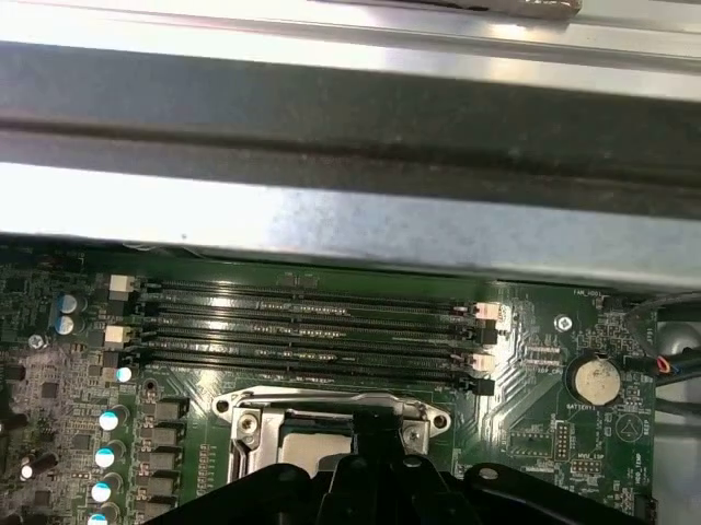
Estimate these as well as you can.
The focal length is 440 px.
If I'm looking through this camera, how far away is the spot at pixel (137, 466)? Round it.
The spot at pixel (137, 466) sits about 18cm away.
Where along the depth axis is the spot at pixel (42, 461), counting from the camera? Round it.
I'd say 18cm.
Determine the distance from the spot at pixel (137, 466) to the spot at pixel (19, 315). Round it.
Roughly 8cm in a straight line.
How much distance separates the camera from the spot at pixel (468, 323)? Round it.
The spot at pixel (468, 323) sits about 18cm away.
Is the separation between the spot at pixel (84, 369) and the camera under 24cm? Return a boolean.
True
How far does the spot at pixel (19, 315) lie from the point of view of this shot? Round it.
The camera is 19cm from the spot at pixel (19, 315).
how far apart the spot at pixel (84, 369) and the spot at pixel (161, 256)
Round it.
The distance is about 6cm.
